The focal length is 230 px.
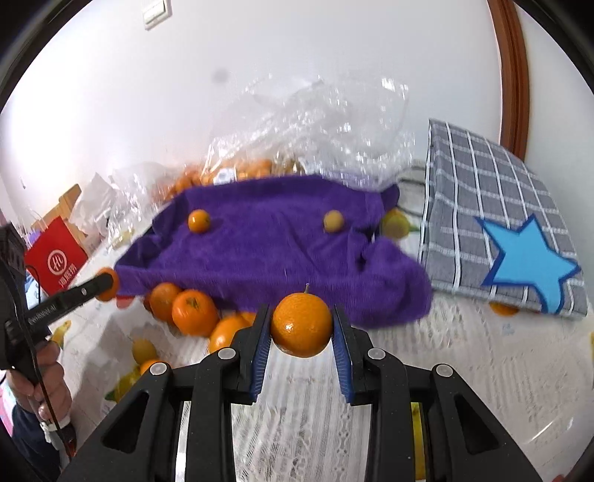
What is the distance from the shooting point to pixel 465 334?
145mm

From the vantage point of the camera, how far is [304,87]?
1.254 ft

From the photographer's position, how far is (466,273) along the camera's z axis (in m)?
0.166

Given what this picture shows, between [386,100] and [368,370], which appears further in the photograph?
[386,100]

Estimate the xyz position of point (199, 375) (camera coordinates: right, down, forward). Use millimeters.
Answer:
(-34, 40, 62)

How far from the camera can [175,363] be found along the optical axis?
0.560 ft

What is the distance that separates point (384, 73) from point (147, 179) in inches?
21.26

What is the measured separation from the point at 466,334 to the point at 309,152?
331 millimetres

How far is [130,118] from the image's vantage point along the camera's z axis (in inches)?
17.41

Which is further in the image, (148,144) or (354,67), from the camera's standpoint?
(148,144)

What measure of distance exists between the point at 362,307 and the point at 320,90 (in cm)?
41.5

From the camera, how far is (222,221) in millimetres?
328

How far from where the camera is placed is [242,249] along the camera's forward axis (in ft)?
0.889

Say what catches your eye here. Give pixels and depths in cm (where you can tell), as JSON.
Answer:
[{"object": "red bag", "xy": [56, 260]}, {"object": "stem", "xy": [307, 288]}, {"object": "towel", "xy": [267, 245], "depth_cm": 26.8}, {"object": "blue star", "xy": [501, 230]}]

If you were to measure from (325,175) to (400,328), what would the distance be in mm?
225

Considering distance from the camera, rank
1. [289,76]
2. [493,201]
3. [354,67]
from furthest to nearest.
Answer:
[289,76]
[354,67]
[493,201]

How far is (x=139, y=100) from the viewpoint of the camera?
40.7 centimetres

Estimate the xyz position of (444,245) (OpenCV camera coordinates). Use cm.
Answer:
(14.3, -0.7, 19.7)
